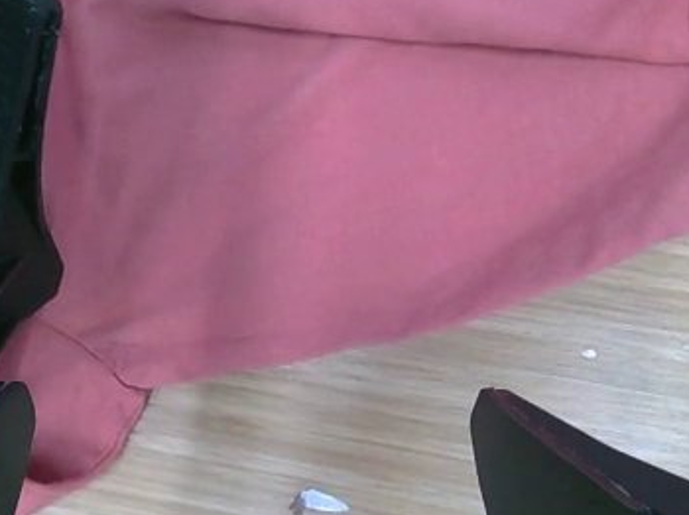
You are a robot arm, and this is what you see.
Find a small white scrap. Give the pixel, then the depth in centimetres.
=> (x=317, y=502), 27 cm
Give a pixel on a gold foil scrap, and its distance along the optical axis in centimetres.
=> I don't see any gold foil scrap in this image.
